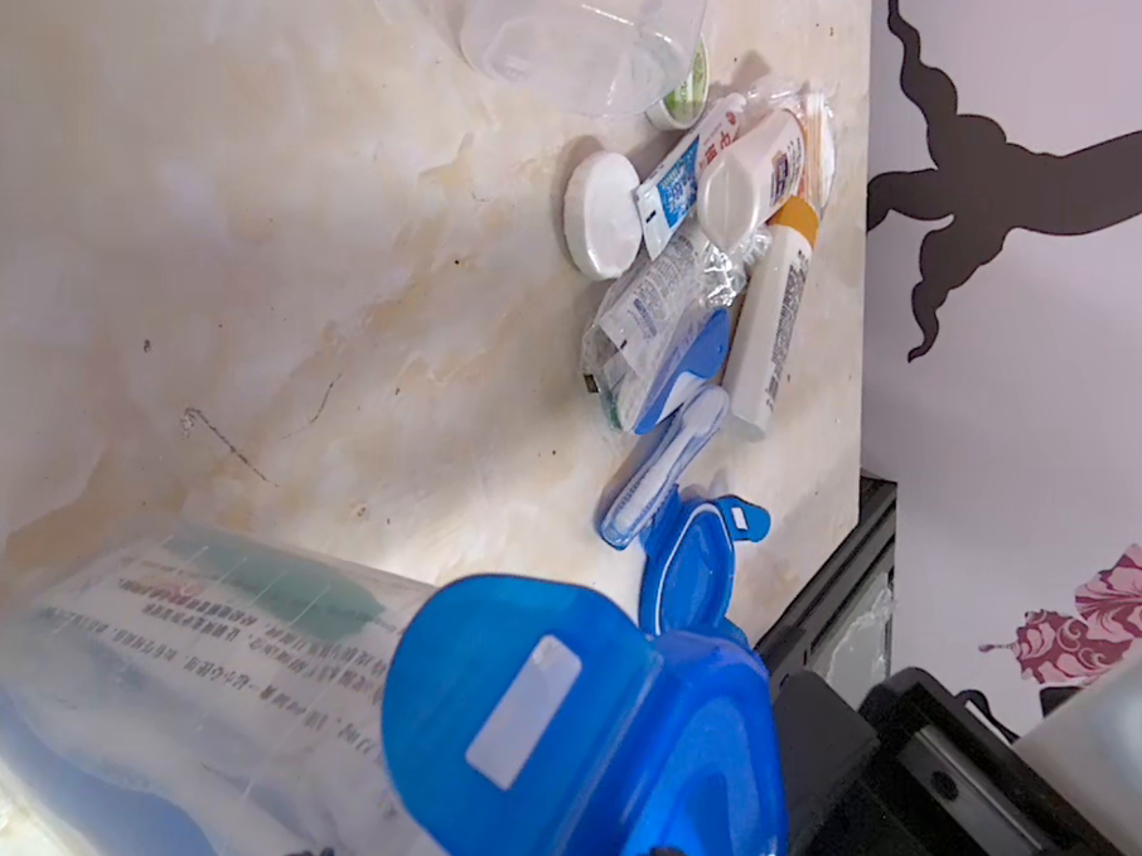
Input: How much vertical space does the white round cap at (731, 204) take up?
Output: Its top is 0.044 m up.
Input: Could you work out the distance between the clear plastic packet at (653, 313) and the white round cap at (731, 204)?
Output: It's about 0.053 m.
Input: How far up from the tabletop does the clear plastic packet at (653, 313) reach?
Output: I'd say 0.019 m.
